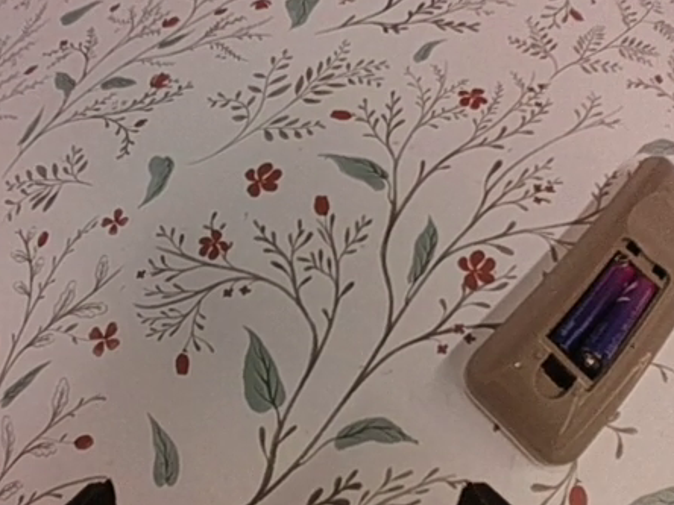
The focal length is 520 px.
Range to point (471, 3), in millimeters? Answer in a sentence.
Point (471, 3) has a depth from the camera of 264 mm.
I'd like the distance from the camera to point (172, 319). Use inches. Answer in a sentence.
Point (172, 319) is at a depth of 7.5 in.
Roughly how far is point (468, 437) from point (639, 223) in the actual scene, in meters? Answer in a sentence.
The distance of point (468, 437) from point (639, 223) is about 0.099 m.
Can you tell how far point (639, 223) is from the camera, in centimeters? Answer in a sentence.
The camera is separated from point (639, 223) by 17.0 cm.
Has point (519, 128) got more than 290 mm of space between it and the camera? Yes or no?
no
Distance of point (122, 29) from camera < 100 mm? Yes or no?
no
